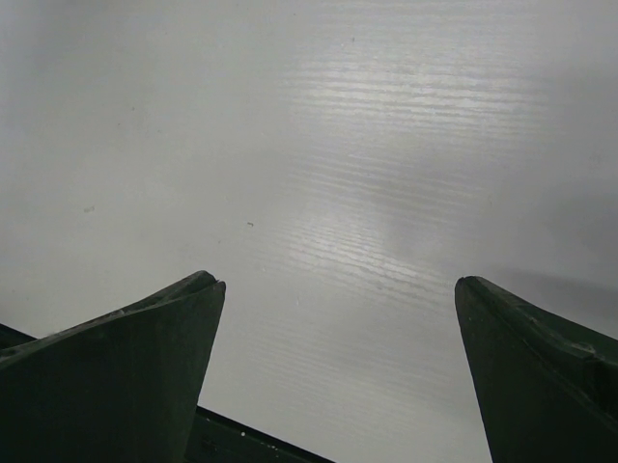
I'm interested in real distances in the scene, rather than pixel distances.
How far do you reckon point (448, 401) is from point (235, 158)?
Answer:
19.3 centimetres
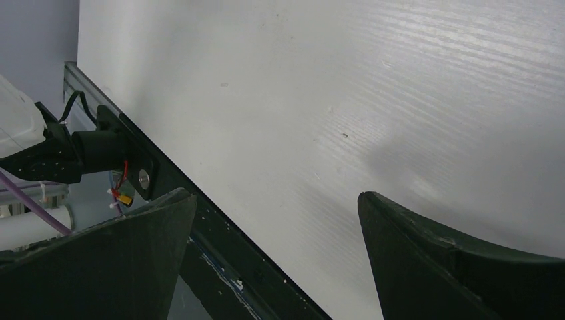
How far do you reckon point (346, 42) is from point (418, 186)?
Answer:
11.1 centimetres
